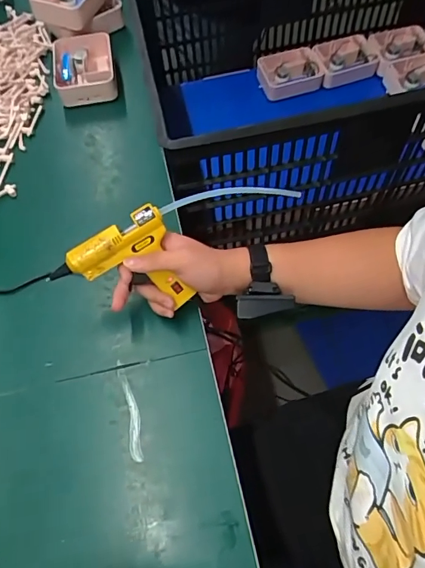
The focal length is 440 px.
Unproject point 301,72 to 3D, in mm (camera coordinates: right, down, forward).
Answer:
(196, -468, 980)

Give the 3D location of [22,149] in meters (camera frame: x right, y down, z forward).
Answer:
(-0.305, -0.217, 0.712)

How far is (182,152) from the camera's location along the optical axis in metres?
0.614

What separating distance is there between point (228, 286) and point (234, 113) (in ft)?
2.128

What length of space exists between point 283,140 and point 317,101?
0.445m

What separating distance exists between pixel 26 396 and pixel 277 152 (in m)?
0.484

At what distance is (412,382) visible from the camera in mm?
349

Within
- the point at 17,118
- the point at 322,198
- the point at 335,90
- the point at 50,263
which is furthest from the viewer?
the point at 335,90

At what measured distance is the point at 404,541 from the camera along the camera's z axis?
0.378m

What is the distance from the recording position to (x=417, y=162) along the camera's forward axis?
77.3 cm

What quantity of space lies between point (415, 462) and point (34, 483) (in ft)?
1.379

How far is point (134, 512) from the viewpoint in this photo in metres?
0.474

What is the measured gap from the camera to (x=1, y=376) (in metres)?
0.543

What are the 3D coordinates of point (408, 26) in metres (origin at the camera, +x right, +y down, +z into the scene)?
(0.444, -0.583, 1.001)

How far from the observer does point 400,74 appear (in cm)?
95.3

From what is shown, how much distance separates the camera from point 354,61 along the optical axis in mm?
986

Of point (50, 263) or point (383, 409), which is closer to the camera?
point (383, 409)

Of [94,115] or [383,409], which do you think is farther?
[94,115]

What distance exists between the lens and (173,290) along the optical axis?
53.8 centimetres

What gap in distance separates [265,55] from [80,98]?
0.459 m

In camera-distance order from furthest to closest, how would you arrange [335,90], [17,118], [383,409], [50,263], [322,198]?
[335,90] → [322,198] → [17,118] → [50,263] → [383,409]

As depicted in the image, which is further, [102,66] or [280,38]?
[280,38]

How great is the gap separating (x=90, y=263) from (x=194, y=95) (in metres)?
0.669
